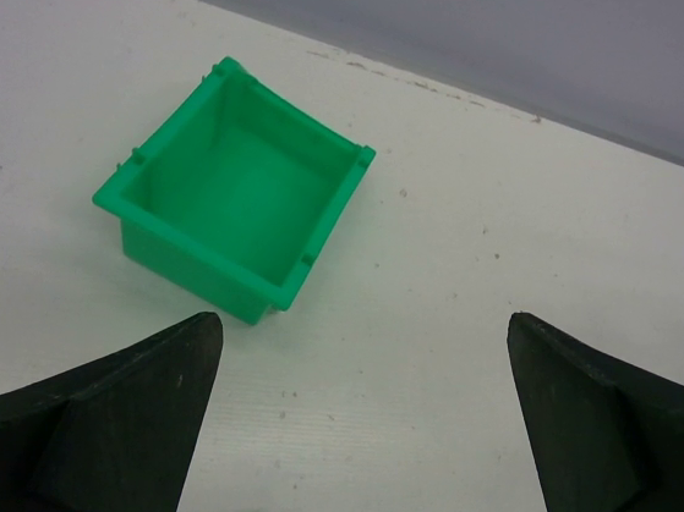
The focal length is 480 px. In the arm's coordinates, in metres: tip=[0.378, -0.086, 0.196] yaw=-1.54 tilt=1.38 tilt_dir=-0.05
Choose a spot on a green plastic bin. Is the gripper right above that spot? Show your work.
Green plastic bin: pixel (229, 201)
Spot straight below the gripper: (254, 448)
Gap right in the picture ~ -0.044 m
Gap up in the picture ~ 0.179 m
Picture right, in the arm's axes = (cos(yaw), sin(yaw)) = (cos(-1.54), sin(-1.54)) = (0.031, -1.000)
Picture up, in the arm's axes = (-sin(yaw), cos(yaw)) = (1.000, 0.031)
Move = gap right * picture right + gap up * picture up = -0.044 * (0.031, -1.000) + 0.179 * (1.000, 0.031) = (0.178, 0.050) m
New position = tip + move = (0.378, -0.086) + (0.178, 0.050) = (0.556, -0.036) m
Distance to move = sqrt(0.178**2 + 0.050**2) = 0.185 m
Lined up (within 0.02 m)? 0.185 >= 0.02, so no
